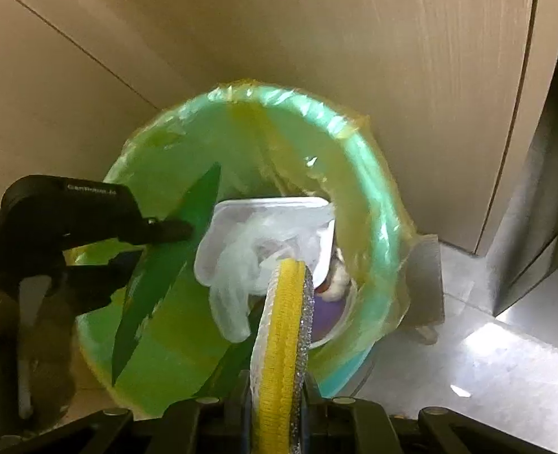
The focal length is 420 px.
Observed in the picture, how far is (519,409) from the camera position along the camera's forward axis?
23.87 inches

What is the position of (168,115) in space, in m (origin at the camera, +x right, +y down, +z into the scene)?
(-0.101, -0.105, 0.372)

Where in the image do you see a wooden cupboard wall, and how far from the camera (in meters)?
(268,1), 0.277 meters

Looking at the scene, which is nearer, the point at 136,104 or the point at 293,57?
the point at 293,57

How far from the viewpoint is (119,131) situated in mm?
456

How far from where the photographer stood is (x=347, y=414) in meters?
0.09

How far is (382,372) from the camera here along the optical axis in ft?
2.36

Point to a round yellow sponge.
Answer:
(279, 346)

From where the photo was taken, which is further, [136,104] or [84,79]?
[136,104]

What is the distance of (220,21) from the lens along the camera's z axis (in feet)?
1.07

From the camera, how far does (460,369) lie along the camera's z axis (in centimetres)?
66.9

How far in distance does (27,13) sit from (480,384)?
0.83 metres

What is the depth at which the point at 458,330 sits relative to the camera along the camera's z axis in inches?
27.16

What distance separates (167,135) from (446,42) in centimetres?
26.4

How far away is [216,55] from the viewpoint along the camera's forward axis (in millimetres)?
391

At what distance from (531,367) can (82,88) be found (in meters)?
0.79

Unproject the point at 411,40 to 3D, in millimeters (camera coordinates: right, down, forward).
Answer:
(86, -125, 249)

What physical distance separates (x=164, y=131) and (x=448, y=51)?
0.857 ft

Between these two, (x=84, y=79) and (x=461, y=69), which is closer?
(x=461, y=69)
